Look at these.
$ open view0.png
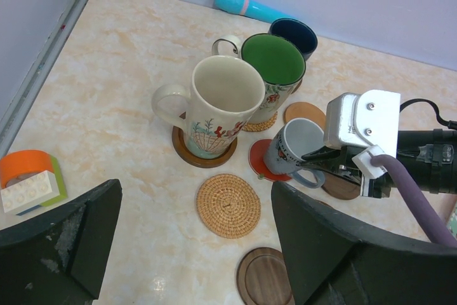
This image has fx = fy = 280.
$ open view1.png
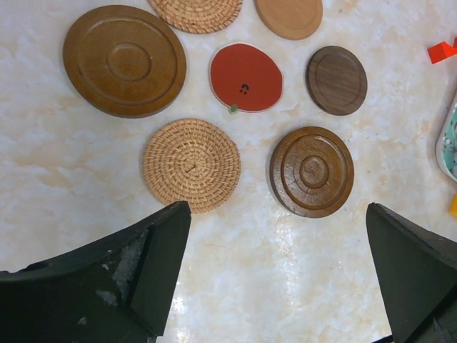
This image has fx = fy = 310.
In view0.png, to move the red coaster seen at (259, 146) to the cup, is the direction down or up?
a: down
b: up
b
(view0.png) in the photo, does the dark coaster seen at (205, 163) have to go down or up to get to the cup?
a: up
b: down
a
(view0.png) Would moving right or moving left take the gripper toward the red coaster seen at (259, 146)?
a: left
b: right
b
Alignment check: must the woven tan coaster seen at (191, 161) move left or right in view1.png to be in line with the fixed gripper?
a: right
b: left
a
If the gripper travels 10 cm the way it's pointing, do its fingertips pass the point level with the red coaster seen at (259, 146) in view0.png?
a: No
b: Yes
a
